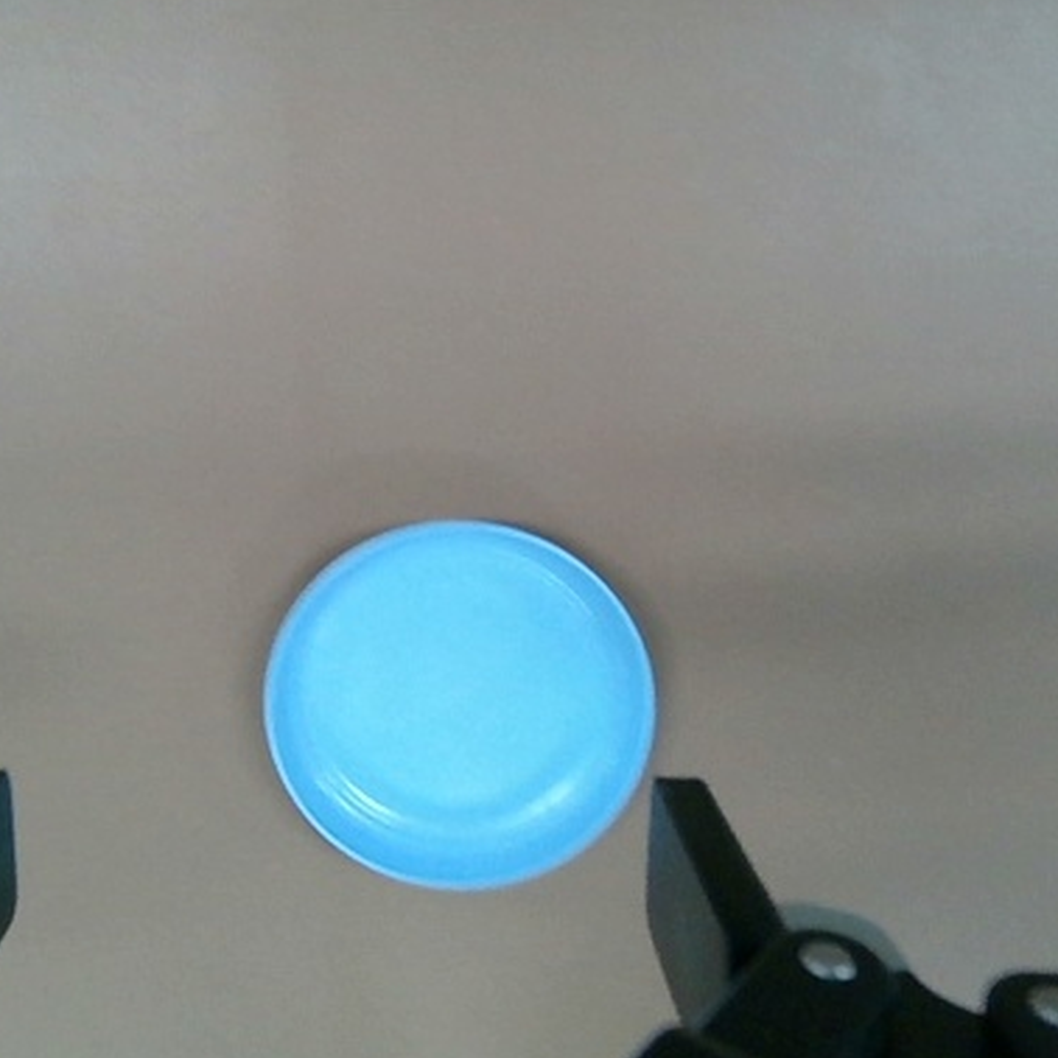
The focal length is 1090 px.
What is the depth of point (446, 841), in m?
0.57
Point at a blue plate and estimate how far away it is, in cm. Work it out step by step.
Pixel: (457, 698)
Edges: (267, 705), (653, 705)
Span in the image = 653 − 267 = 386 px
Physical span ≈ 19.7 cm
Depth = focal length × physical span / span in the image = 1090 × 19.7 / 386 = 55.6 cm
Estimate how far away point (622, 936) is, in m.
0.59
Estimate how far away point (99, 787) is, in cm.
58.5
